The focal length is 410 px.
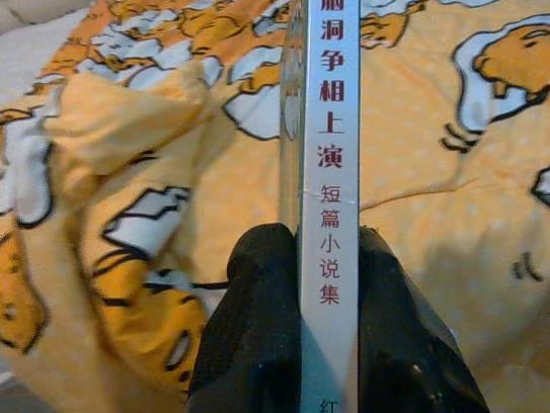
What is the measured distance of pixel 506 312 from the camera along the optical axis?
0.338m

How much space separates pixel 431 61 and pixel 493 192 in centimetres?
21.9

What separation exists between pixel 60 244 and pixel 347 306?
347 mm

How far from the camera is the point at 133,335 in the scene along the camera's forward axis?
0.988ft

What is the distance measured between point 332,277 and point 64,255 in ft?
1.127

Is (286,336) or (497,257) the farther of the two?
(497,257)

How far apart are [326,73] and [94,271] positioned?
12.18 inches

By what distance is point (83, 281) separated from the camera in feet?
1.166

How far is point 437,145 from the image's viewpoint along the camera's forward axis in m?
0.407

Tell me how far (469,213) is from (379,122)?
0.146m

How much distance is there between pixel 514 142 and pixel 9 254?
48.2 cm

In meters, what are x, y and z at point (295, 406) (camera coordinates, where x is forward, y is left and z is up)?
(0.059, -0.003, -0.029)

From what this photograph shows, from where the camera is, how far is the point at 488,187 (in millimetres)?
365

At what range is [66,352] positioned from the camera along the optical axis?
0.353 meters

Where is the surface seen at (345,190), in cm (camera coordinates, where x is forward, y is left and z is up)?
(7.2, -1.2, 0.3)

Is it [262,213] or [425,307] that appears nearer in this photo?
[425,307]

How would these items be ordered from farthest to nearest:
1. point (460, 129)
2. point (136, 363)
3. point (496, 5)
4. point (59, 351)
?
point (496, 5) > point (460, 129) > point (59, 351) > point (136, 363)

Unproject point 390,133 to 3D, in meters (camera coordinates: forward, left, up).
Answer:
(0.435, -0.121, 0.076)

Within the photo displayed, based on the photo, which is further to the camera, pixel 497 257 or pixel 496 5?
pixel 496 5

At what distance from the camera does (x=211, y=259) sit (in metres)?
0.381

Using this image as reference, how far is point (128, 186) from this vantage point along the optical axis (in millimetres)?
391

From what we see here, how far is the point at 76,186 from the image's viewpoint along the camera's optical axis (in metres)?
0.377

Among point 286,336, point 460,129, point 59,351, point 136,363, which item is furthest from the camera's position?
point 460,129
